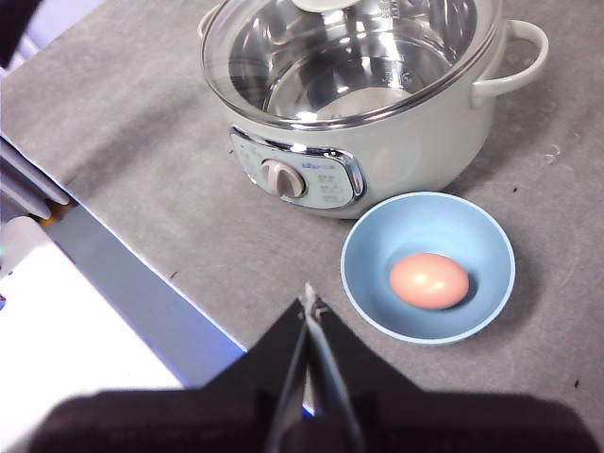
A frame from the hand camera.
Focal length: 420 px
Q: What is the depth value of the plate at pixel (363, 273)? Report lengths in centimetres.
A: 34.2 cm
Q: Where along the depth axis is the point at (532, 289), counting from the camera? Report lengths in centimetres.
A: 33.5 cm
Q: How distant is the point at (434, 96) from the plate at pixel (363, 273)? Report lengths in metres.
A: 0.142 m
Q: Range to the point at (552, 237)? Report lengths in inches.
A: 13.9 in
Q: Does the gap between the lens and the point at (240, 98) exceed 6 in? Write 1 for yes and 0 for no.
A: 1
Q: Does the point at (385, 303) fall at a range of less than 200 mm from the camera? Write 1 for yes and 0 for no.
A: 0
